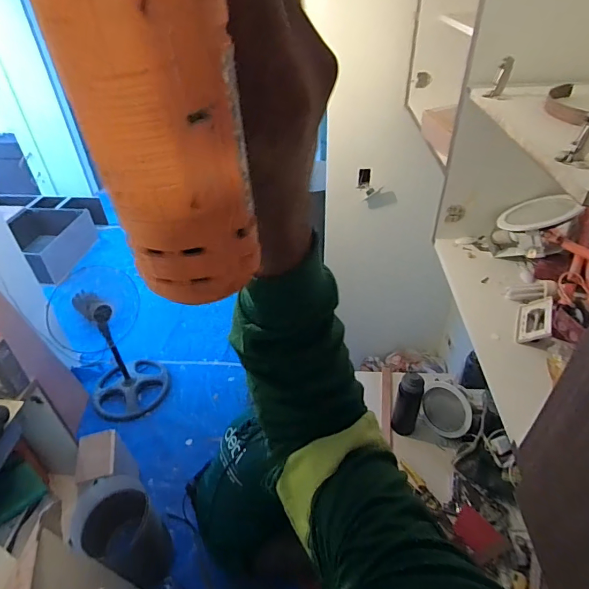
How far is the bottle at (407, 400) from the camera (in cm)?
135.6
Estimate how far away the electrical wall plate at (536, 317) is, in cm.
89.3
